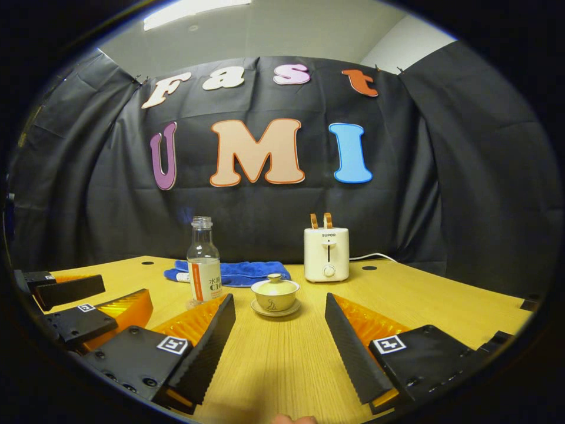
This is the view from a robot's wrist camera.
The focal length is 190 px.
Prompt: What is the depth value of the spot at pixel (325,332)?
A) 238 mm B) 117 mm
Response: A)

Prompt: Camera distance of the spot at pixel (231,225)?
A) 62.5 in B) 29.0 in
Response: B)

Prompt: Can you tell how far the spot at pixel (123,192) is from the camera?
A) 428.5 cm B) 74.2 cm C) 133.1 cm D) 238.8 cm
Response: B)

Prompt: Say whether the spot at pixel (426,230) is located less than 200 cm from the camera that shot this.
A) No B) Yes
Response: B)

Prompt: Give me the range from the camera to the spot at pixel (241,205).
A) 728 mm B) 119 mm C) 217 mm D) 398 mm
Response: A)

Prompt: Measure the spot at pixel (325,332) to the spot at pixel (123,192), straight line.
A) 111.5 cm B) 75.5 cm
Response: A)

